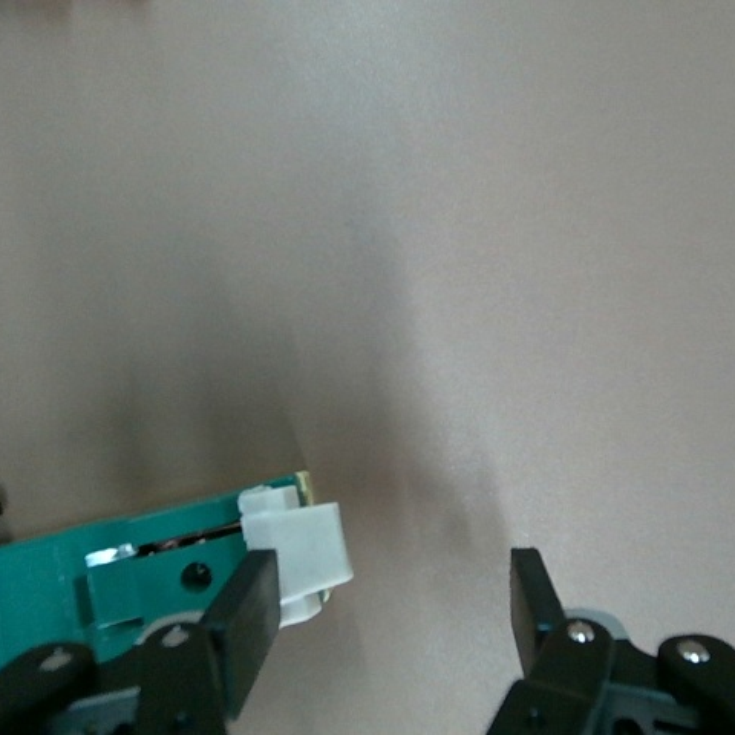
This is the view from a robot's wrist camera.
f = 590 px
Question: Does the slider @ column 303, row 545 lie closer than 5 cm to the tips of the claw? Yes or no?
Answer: Yes.

